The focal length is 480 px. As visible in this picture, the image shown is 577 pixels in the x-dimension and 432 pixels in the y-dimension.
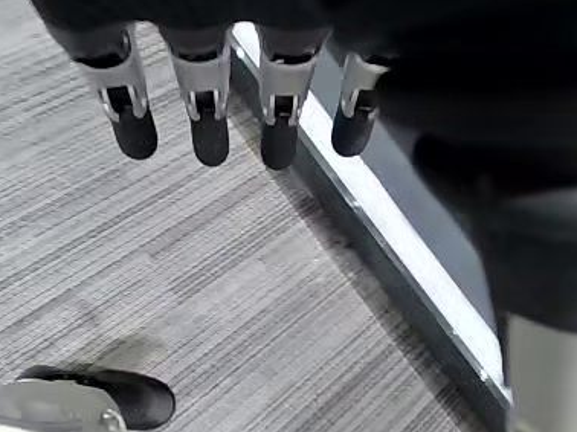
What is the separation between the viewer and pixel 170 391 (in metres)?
0.57

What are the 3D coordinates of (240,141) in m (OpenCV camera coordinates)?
(-0.074, -0.112, 0.737)

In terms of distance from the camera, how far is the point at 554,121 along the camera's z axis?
51mm

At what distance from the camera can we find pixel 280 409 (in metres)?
0.62

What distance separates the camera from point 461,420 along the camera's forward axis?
0.70 metres

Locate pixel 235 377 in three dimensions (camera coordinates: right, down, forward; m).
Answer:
(-0.071, 0.216, 0.615)

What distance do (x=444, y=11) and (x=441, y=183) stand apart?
21mm

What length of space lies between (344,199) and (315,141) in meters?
0.08

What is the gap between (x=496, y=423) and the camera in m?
0.65

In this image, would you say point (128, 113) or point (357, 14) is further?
point (128, 113)

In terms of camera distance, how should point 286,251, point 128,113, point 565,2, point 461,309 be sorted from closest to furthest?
point 565,2 < point 128,113 < point 461,309 < point 286,251

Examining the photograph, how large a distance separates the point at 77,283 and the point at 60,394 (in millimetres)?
296

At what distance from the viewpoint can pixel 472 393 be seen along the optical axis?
25.92 inches

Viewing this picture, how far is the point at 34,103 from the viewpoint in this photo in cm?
65.5

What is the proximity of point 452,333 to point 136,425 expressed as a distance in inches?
15.52

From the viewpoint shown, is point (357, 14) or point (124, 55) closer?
point (357, 14)

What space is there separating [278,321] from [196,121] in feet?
1.69

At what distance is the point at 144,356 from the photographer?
1.929 feet

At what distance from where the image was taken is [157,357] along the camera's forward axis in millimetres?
592

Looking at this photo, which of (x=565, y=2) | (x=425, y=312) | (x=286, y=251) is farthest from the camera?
(x=286, y=251)

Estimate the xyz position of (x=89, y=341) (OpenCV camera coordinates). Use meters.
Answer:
(-0.248, 0.156, 0.574)

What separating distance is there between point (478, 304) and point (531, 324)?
568mm

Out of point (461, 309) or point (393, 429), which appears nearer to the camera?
point (461, 309)
